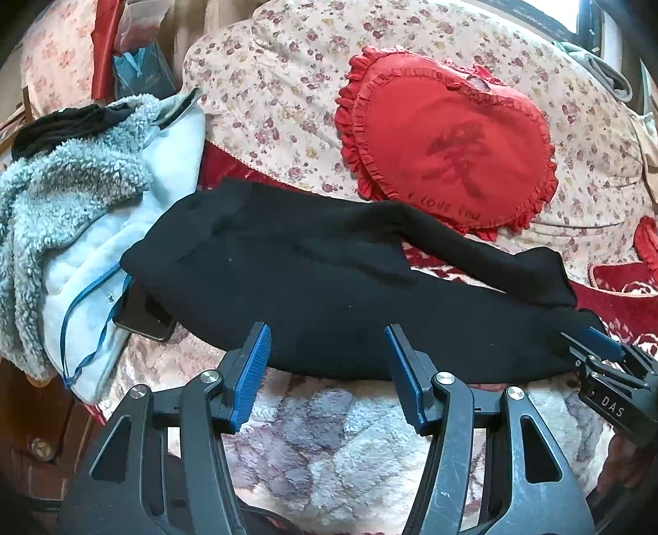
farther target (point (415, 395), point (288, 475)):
point (288, 475)
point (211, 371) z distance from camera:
78 mm
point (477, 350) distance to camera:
203 mm
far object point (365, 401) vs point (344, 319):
point (344, 319)
